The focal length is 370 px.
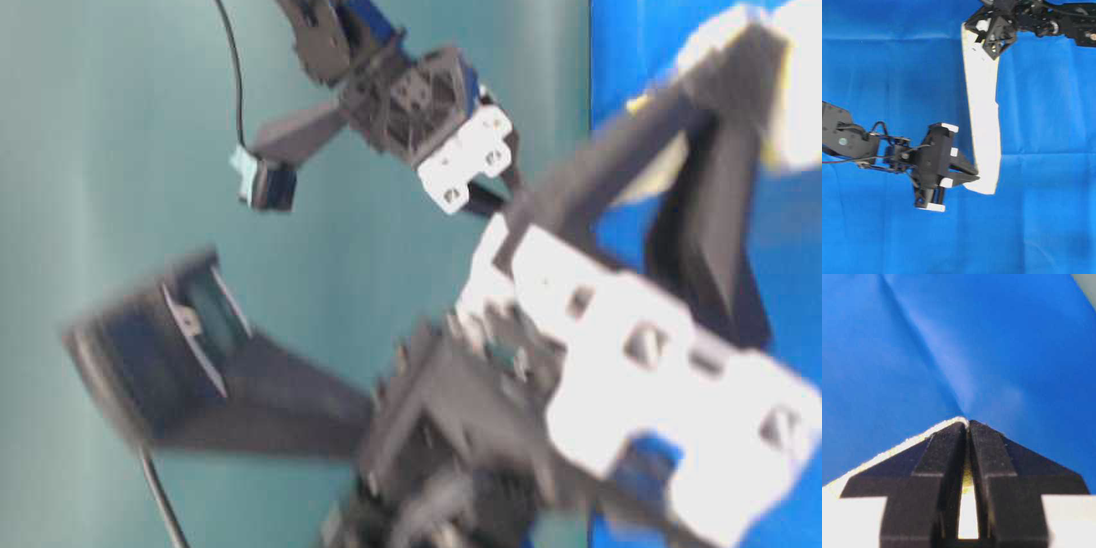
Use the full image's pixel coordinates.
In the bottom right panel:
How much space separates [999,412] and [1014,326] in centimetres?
7.2

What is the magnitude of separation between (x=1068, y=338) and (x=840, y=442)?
0.619 feet

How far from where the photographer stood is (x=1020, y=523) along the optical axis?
7.0 cm

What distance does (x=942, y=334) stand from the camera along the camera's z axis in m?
0.29

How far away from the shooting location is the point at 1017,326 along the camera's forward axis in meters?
0.29

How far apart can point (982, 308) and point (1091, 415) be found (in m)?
0.12

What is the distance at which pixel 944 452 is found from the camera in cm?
10.5

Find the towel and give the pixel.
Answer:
(888, 455)

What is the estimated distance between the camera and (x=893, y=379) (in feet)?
0.93

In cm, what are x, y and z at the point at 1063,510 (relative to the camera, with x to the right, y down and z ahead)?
(2.1, 2.0, 7.4)

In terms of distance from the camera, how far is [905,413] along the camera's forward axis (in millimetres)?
275

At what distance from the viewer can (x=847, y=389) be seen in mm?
285

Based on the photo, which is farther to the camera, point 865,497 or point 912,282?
point 912,282

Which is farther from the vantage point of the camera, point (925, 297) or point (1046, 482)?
point (925, 297)

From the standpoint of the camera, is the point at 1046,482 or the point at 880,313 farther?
the point at 880,313

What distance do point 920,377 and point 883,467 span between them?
0.20 m

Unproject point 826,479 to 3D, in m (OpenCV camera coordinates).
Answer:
(-0.094, 0.048, 0.266)

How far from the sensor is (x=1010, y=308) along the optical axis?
0.969 feet
